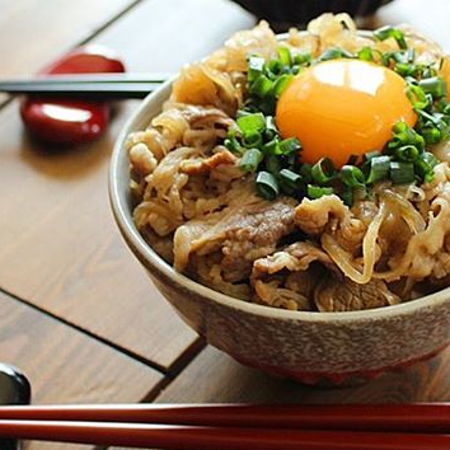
**Say how far the spot at (347, 362) is from the speckled ceramic bowl at (331, 331). Use mm. Reply in plain English.**
21 mm

**Estimate how far from the lens the red chopstick rest at (71, 109) is. Use mm. Reply in plain English.**
The camera is 659 mm from the red chopstick rest at (71, 109).

**Let me know the depth of the green garnish at (373, 164). Use mm. Reply in plain English.**
Close to 517 mm.

**Let me check the distance from the green garnish at (373, 164) to the bowl rim at (364, 314). Use mm. Reply in plain English.**
Looks like 48 mm.

**Between the speckled ceramic bowl at (331, 331) and the spot at (46, 41), which is nearer the lens? Reply in plain English.**
The speckled ceramic bowl at (331, 331) is nearer the lens.

**Tell me how far into the scene the bowl rim at (364, 314) sits, measured from the camera. Use mm. Reply in plain English.**
Approximately 492 mm.

**Where along the depth axis is the spot at (247, 73), counting from the camera in mm? Reply in plain English.**
The spot at (247, 73) sits about 559 mm away.

**What's the depth to the spot at (32, 379) in mm? Reply in plain English.**
Looks like 560 mm.

